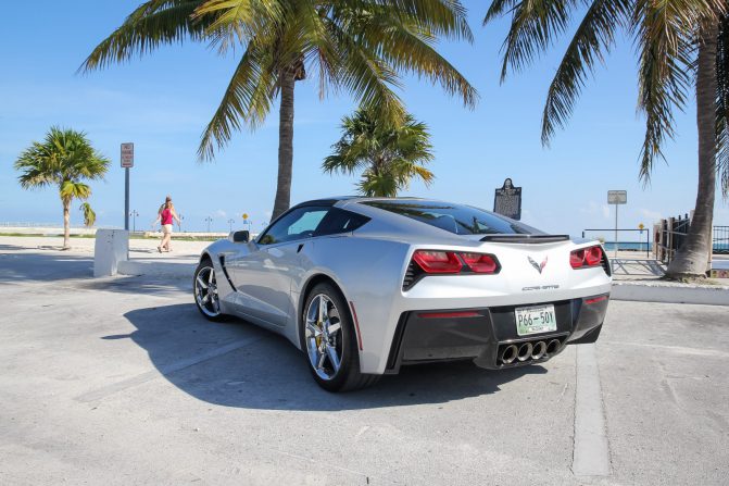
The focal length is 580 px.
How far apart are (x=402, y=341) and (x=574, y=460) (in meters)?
1.11

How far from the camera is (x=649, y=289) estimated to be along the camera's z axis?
8.72 m

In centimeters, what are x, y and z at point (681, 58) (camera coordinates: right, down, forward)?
(561, -327, 1025)

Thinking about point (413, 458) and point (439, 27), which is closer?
point (413, 458)

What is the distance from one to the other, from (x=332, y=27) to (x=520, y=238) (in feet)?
34.2

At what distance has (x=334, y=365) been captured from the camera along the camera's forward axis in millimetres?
3961

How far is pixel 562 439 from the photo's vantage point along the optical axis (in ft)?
10.5

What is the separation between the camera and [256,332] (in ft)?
19.5

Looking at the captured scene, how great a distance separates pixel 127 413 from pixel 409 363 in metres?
1.76

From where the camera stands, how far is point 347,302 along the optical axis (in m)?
3.76

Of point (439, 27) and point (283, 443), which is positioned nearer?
point (283, 443)

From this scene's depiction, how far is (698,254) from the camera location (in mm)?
10422

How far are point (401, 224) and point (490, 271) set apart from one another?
71 centimetres

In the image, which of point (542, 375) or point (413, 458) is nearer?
point (413, 458)

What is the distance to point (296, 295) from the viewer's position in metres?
4.47

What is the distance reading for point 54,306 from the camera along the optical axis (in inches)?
302

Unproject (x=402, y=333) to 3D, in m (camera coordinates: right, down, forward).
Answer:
(0.23, 0.54, 3.44)

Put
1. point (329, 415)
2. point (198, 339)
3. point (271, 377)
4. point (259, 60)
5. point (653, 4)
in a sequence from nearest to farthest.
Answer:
point (329, 415)
point (271, 377)
point (198, 339)
point (653, 4)
point (259, 60)

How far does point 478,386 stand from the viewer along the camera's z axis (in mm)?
4152

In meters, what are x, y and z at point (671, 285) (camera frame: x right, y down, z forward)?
(4.67, 0.64, 8.79)

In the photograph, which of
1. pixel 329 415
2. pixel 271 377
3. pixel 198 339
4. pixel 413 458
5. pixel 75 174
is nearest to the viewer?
pixel 413 458

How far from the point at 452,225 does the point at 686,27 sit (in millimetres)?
6452

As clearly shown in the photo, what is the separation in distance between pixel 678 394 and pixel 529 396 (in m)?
1.06
